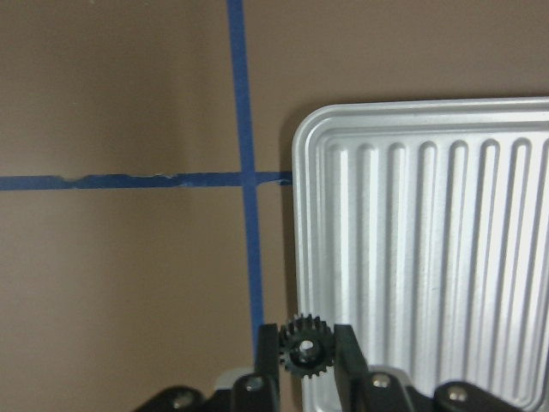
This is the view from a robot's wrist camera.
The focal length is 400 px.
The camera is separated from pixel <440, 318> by 29.0 cm.
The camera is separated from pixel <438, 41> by 24.4 cm.
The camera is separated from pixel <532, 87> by 24.9 cm.
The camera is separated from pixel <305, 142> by 25.8 cm.
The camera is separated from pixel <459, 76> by 24.9 cm.
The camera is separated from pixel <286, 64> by 25.2 cm.
